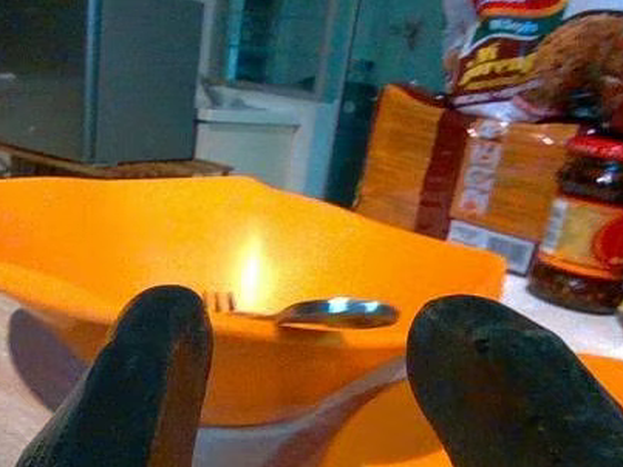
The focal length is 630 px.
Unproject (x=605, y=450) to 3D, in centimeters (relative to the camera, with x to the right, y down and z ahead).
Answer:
(2.9, 2.2, 6.3)

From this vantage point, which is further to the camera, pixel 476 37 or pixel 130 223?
pixel 476 37

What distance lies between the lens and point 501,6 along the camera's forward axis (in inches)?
19.33

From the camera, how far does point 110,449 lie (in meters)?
0.060

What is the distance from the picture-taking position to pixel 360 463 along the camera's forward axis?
17.6 cm

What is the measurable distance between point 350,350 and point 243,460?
64 millimetres

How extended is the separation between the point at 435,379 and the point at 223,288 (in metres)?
0.201

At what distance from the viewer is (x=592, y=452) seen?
2.49 inches

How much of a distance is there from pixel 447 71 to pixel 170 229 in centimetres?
32.4

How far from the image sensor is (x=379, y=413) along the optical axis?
203mm

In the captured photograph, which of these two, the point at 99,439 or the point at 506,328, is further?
the point at 506,328

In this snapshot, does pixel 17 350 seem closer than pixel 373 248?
Yes

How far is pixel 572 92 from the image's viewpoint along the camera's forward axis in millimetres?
480

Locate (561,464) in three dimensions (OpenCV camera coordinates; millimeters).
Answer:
(25, 23, 64)

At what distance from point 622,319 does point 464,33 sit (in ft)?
0.830

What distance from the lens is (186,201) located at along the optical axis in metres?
0.312

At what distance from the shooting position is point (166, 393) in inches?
2.72
